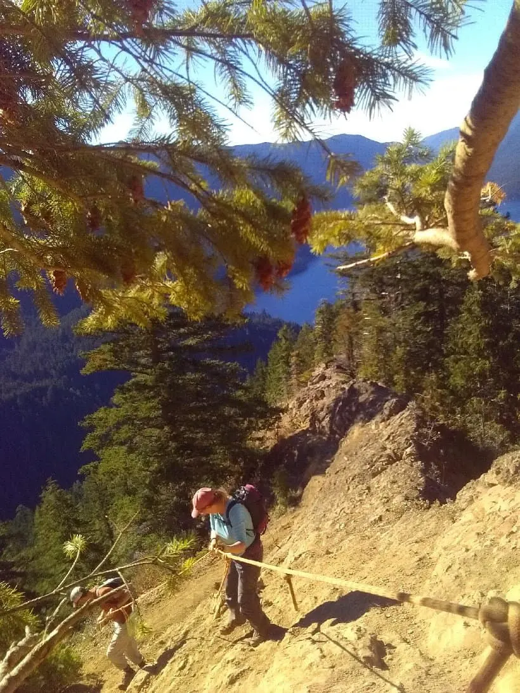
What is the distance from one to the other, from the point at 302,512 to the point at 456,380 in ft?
24.2

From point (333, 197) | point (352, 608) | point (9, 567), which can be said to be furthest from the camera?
point (9, 567)

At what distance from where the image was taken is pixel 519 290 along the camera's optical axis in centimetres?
1398

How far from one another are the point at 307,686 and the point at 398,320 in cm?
1458

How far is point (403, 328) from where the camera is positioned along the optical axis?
16.2m

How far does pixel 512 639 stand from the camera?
121 cm

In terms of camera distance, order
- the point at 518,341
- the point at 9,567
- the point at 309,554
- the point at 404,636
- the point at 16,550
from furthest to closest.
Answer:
the point at 16,550 → the point at 9,567 → the point at 518,341 → the point at 309,554 → the point at 404,636

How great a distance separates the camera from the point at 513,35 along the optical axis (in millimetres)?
1432

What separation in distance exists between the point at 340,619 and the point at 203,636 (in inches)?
67.8

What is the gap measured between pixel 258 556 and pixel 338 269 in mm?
2635

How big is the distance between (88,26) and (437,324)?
53.3ft

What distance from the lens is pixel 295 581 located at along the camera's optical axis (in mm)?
5473

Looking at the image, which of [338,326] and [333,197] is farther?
[338,326]

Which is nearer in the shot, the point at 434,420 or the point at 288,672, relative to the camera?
the point at 288,672

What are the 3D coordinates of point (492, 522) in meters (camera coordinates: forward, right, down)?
(4.28, 2.09, 1.58)

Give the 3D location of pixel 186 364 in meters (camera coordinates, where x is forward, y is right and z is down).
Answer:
(13.81, -2.13, 0.53)

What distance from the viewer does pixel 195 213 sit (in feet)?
8.13

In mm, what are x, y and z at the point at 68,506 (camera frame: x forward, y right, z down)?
(21938, -8811, 7393)

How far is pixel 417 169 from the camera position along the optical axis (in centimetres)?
444

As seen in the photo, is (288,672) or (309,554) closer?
(288,672)

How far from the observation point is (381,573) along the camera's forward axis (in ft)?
15.8

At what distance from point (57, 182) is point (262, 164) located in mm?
923

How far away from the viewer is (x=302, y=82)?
1.79 m
